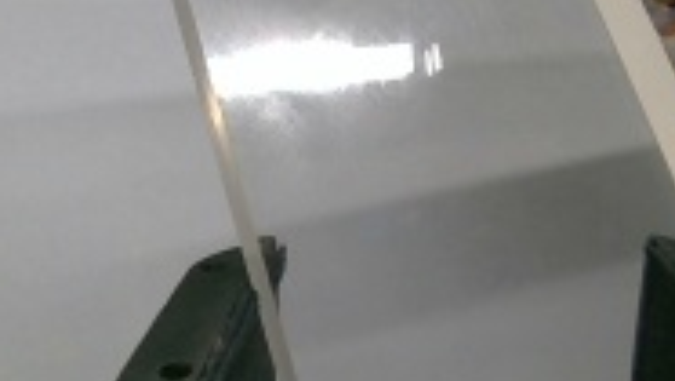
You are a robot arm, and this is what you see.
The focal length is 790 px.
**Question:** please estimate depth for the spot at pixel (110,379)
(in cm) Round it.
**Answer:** 18 centimeters

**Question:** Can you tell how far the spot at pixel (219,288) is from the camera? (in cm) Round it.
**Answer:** 9 centimeters

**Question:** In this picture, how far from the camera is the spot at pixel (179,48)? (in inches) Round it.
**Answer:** 11 inches

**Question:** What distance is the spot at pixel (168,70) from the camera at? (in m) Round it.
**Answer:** 0.27 meters

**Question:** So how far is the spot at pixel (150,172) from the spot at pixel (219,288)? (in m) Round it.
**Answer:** 0.15 meters

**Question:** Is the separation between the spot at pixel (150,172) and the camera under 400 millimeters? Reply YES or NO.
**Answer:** YES

